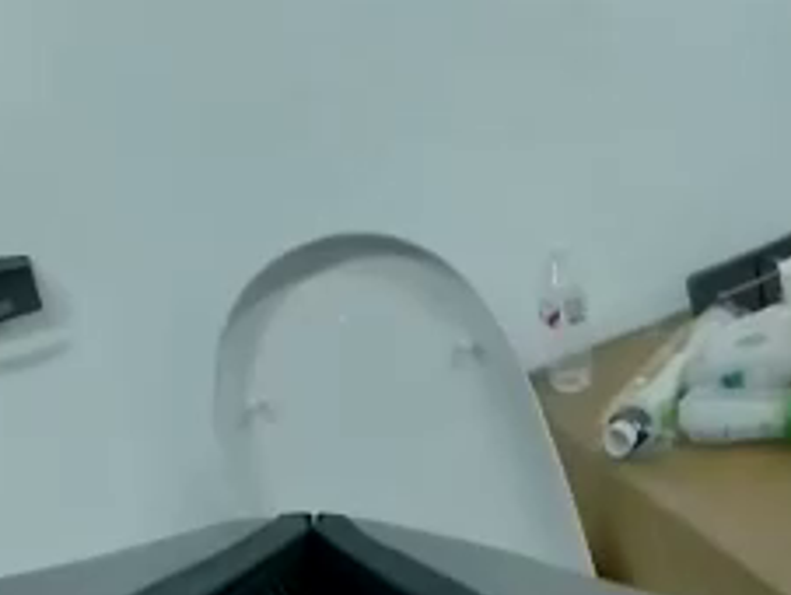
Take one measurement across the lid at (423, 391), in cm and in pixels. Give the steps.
Physical size ≈ 37.2 cm
Edges: (215, 354), (539, 412)
Size in the image = √((539 − 215)² + (412 − 354)²) = 329 px
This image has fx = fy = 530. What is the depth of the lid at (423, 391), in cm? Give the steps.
Distance = focal length × physical size ÷ size in the image = 530 × 37.2 ÷ 329 = 59.9 cm
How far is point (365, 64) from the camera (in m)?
0.828
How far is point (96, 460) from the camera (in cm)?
85.4
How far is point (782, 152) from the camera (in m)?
0.827
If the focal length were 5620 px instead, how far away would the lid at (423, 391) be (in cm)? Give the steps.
Distance = focal length × physical size ÷ size in the image = 5620 × 37.2 ÷ 329 = 635.5 cm
